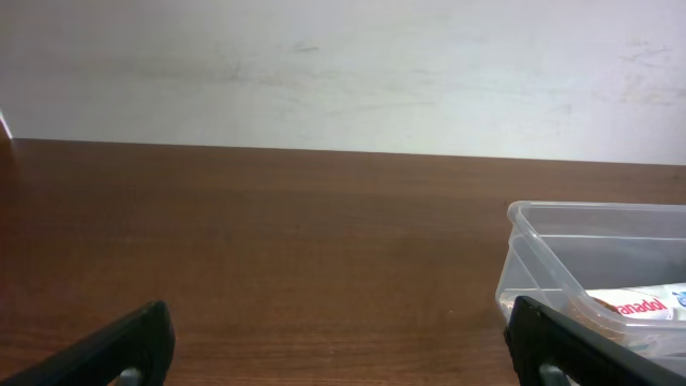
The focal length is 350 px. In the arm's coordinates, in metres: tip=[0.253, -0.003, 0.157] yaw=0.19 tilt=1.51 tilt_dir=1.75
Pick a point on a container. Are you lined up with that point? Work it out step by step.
Container: at (586, 246)
Where the gripper would land, going straight down: below the picture
Gap right in the picture ≈ 0.228 m
Gap up in the picture ≈ 0.182 m
Picture right, in the arm's axes = (cos(yaw), sin(yaw)) = (cos(0.19), sin(0.19)) = (0.982, 0.189)
Picture up, in the arm's axes = (-sin(yaw), cos(yaw)) = (-0.189, 0.982)
Move = gap right × picture right + gap up × picture up = 0.228 × (0.982, 0.189) + 0.182 × (-0.189, 0.982) = (0.189, 0.222) m
Target = tip + move = (0.253, -0.003) + (0.189, 0.222) = (0.442, 0.219) m
Length of the move = √(0.189² + 0.222²) = 0.292 m
Lined up (within 0.02 m)? 0.292 ≥ 0.02, so no
